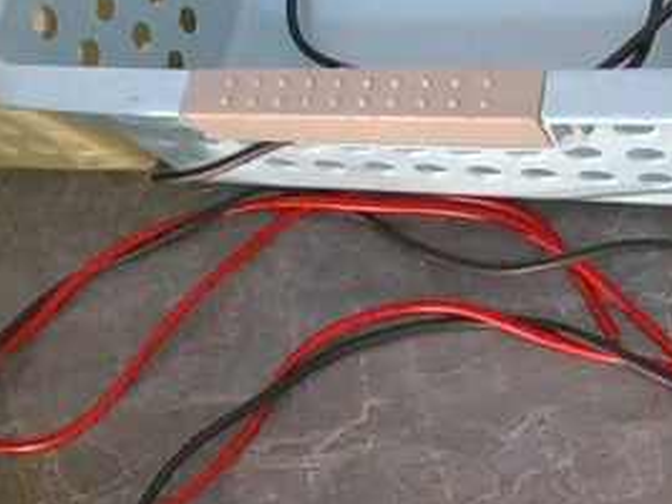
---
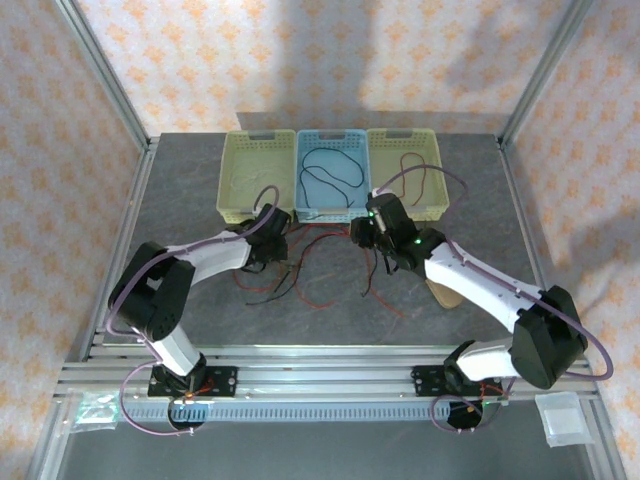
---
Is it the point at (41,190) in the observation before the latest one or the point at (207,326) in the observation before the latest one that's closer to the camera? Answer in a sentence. For the point at (41,190) in the observation before the latest one versus the point at (207,326) in the observation before the latest one, closer to the camera is the point at (207,326) in the observation before the latest one.
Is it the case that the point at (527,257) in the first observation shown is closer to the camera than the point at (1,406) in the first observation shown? yes
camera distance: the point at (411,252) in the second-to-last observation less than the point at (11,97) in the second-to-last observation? no
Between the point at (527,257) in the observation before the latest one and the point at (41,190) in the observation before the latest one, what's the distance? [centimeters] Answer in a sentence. Taking depth into account, the point at (527,257) in the observation before the latest one and the point at (41,190) in the observation before the latest one are 17.2 cm apart.
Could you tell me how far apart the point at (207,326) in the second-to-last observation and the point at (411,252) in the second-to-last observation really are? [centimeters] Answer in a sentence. The segment joining the point at (207,326) in the second-to-last observation and the point at (411,252) in the second-to-last observation has a length of 6.6 cm.
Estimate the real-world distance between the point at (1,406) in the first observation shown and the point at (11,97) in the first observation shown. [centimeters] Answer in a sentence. The distance from the point at (1,406) in the first observation shown to the point at (11,97) in the first observation shown is 12.2 cm.
